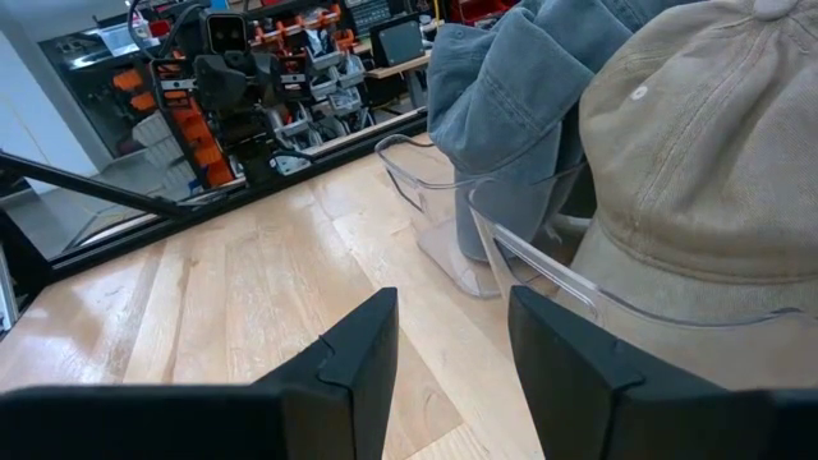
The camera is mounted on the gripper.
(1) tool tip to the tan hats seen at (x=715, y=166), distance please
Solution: 15.2 cm
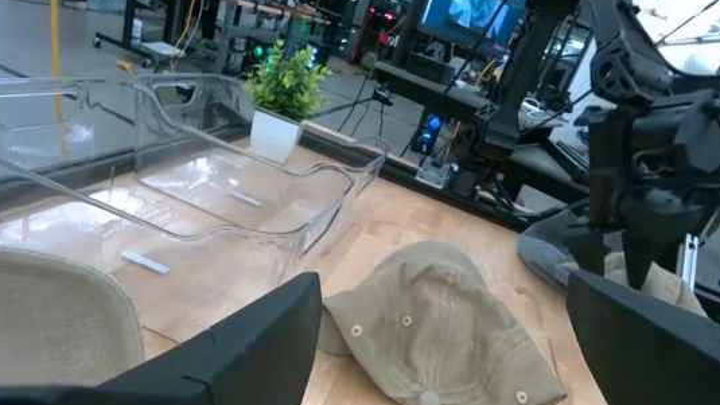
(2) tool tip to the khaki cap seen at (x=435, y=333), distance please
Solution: 22.2 cm
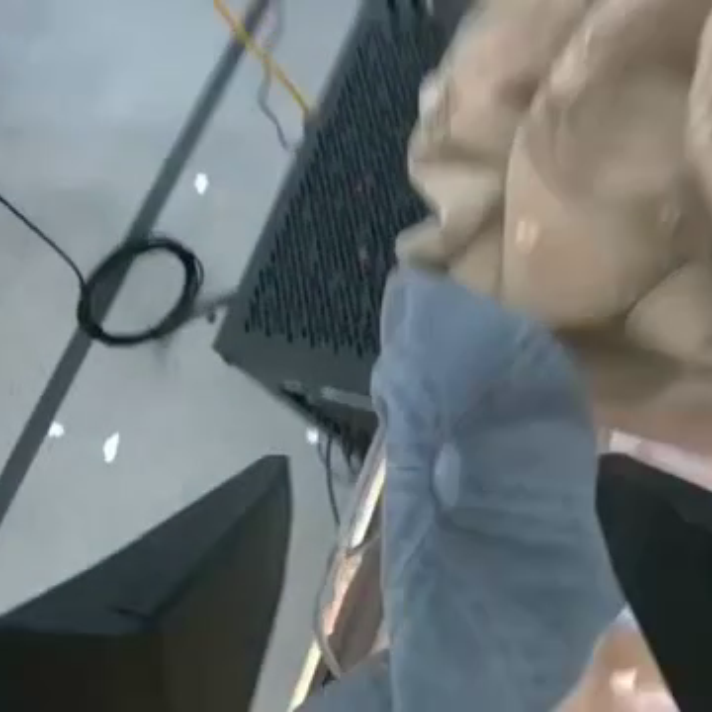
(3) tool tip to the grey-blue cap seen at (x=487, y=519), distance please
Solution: 5.7 cm
